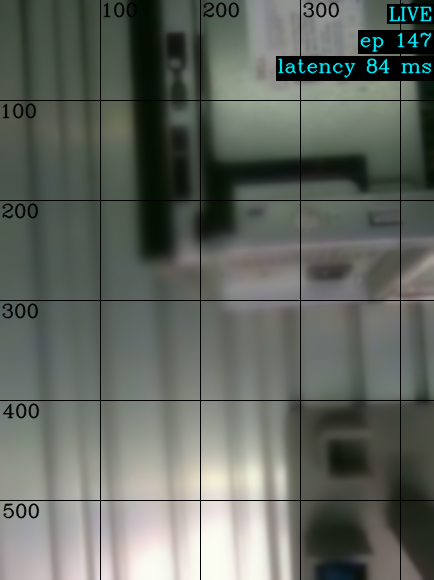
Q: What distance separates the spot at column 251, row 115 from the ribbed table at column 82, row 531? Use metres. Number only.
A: 0.279
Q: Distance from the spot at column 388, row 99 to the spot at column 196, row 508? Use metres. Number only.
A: 0.262
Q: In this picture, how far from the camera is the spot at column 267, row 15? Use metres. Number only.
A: 0.222
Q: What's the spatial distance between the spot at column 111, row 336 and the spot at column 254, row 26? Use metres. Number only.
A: 0.215
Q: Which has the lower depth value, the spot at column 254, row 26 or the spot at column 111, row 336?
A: spot at column 254, row 26
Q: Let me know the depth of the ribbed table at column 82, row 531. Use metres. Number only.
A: 0.360
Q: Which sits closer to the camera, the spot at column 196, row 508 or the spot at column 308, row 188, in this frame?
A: spot at column 308, row 188
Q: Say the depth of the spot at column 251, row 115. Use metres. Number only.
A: 0.217
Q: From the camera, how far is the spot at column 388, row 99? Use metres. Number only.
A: 0.213
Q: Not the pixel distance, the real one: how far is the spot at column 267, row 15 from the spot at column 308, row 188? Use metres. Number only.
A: 0.071
